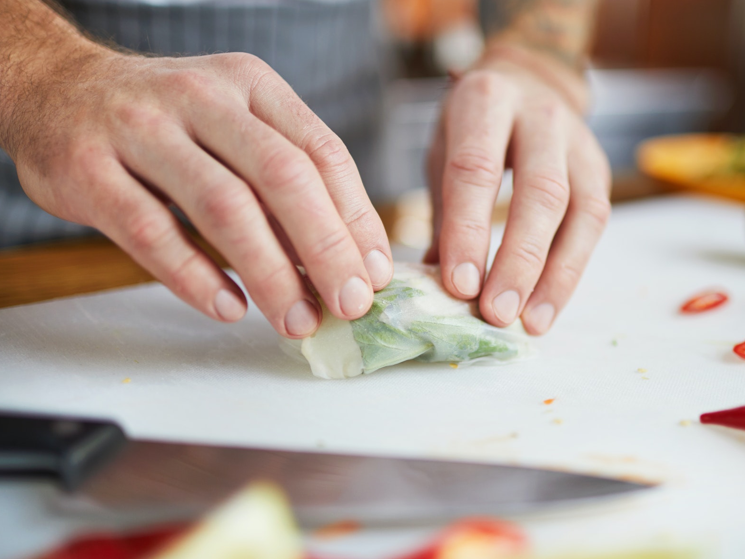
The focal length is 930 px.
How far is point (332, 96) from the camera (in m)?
0.645
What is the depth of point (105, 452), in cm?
30.1
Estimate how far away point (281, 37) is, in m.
0.593
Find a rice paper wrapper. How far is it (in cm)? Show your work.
Position in the image: (408, 330)
Opposite edges: (281, 342), (519, 323)
Size in pixels = √((519 − 281)² + (342 − 323)²) = 239 px
Real size ≈ 9.6 cm
Distance from the camera = focal length × real size ÷ size in pixels = 930 × 9.6 ÷ 239 = 37.4 cm
